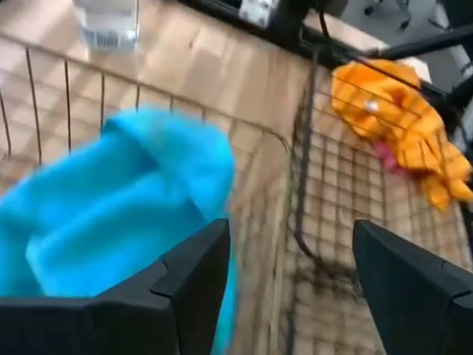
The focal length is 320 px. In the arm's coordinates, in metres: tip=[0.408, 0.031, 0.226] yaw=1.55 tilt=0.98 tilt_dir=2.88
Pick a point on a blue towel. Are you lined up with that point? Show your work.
Blue towel: pixel (90, 220)
Where the gripper would land if it went straight down: (194, 335)
Gap right in the picture ≈ -0.095 m
Gap up in the picture ≈ 0.056 m
Picture right, in the arm's axes = (cos(yaw), sin(yaw)) = (cos(1.55), sin(1.55)) = (0.021, 1.000)
Picture up, in the arm's axes = (-sin(yaw), cos(yaw)) = (-1.000, 0.021)
Move = gap right × picture right + gap up × picture up = -0.095 × (0.021, 1.000) + 0.056 × (-1.000, 0.021) = (-0.058, -0.094) m
New position = tip + move = (0.408, 0.031) + (-0.058, -0.094) = (0.350, -0.063) m
Length of the move = √((-0.058)² + (-0.094)²) = 0.110 m
Lined up (within 0.02 m)? 0.110 ≥ 0.02, so no
